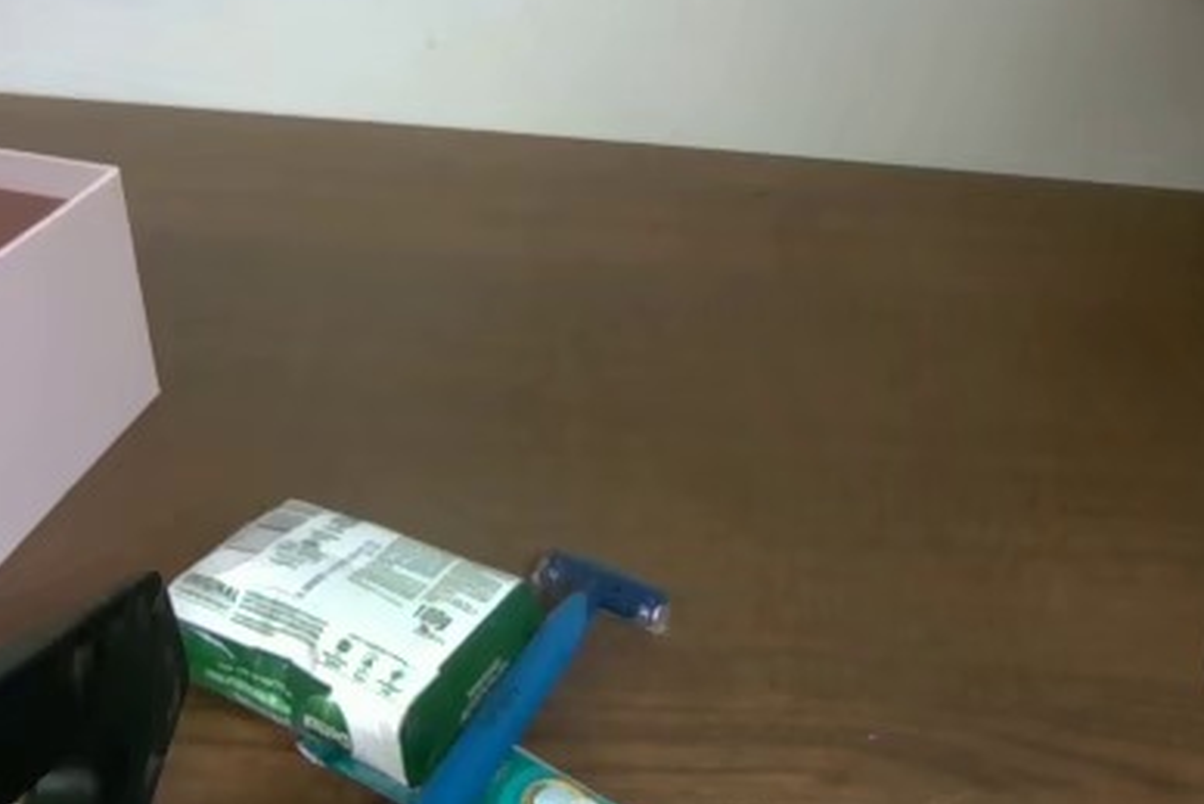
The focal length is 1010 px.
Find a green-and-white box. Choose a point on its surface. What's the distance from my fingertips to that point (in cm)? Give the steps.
Where the fingertips would meet: pixel (659, 627), depth: about 9.5 cm
Green-and-white box: pixel (355, 631), depth: about 24.8 cm
Forward = object depth - fingertip depth = 24.8 - 9.5 = 15.3 cm
Right of the fingertips: about -7.5 cm
Down from the fingertips: about 5.8 cm
Straight-line distance = sqrt(forward^2 + right^2 + down^2) = sqrt(15.3^2 + (-7.5)^2 + 5.8^2) = 18.0 cm
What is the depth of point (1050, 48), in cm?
60.9
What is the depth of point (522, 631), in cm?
26.7
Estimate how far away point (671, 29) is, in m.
0.594
